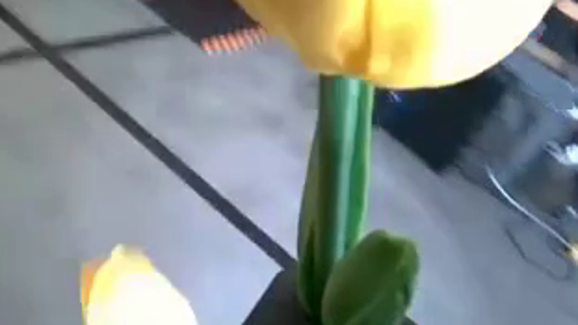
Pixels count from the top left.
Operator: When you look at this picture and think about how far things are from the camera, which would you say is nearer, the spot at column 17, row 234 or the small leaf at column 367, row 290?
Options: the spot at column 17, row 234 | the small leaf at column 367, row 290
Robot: the small leaf at column 367, row 290
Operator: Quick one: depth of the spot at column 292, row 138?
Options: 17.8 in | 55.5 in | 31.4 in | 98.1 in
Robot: 98.1 in
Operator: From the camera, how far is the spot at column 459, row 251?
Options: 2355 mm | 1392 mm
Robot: 2355 mm
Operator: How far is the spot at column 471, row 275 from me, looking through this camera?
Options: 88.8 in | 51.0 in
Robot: 88.8 in
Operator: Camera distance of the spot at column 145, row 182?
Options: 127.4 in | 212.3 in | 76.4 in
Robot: 76.4 in
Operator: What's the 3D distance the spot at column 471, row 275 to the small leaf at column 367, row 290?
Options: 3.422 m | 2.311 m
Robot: 2.311 m
